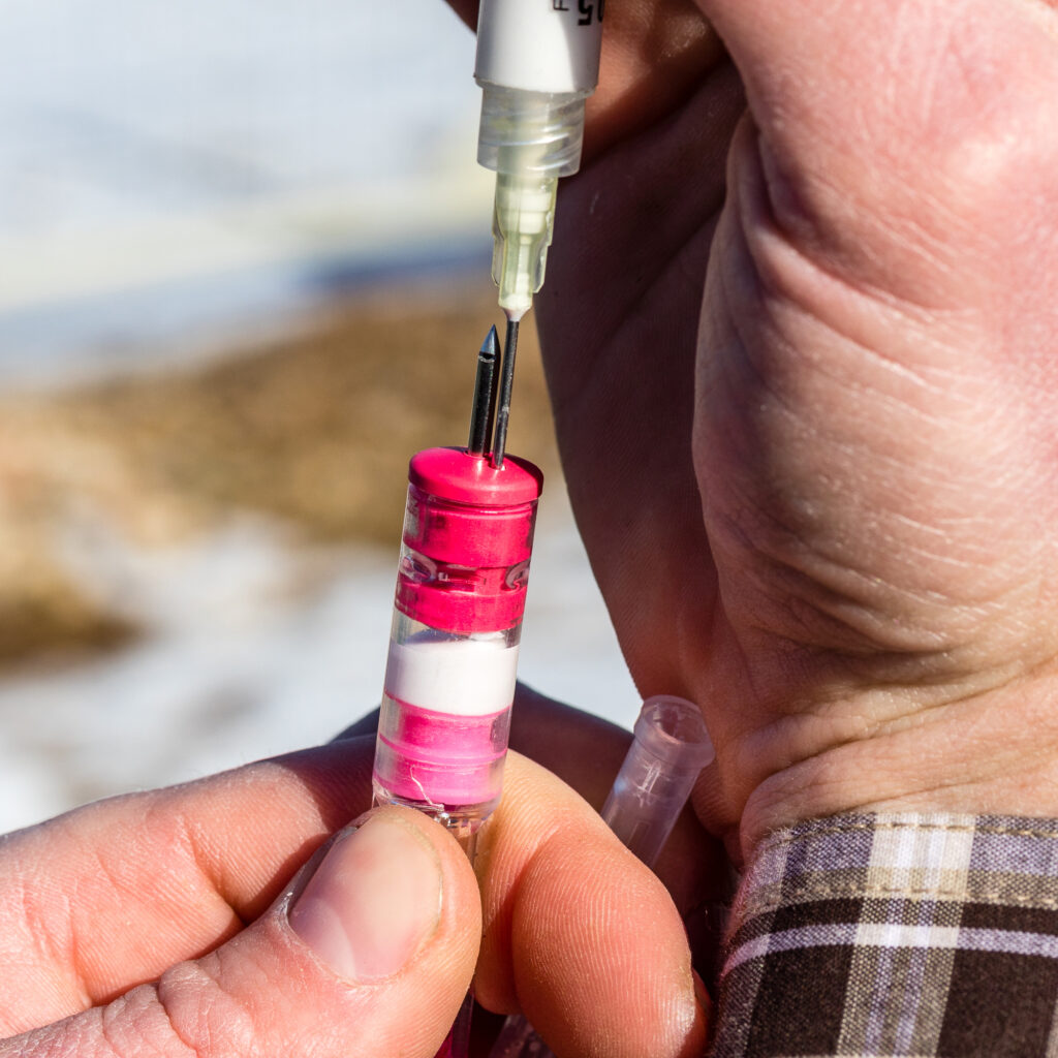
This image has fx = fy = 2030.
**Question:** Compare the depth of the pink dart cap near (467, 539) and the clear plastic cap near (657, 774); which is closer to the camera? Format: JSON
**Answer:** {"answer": "pink dart cap"}

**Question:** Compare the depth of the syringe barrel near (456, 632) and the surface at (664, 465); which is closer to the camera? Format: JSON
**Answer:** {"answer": "syringe barrel near (456, 632)"}

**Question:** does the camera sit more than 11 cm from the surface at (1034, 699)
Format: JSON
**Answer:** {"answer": true}

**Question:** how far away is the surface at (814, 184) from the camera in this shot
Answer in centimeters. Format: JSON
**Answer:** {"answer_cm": 17.0}

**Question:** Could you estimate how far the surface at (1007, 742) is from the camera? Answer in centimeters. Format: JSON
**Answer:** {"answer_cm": 19.7}

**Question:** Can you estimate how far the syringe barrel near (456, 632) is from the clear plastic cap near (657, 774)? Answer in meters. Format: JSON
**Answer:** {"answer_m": 0.038}

